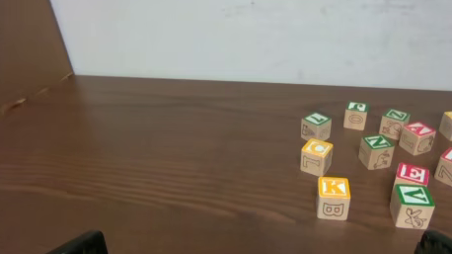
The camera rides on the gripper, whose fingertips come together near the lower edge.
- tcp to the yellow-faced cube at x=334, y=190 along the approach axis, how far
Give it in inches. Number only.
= 7
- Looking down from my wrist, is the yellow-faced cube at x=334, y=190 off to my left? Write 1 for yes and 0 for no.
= 0
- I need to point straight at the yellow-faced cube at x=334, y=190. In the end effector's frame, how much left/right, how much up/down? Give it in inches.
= right by 3, then down by 4
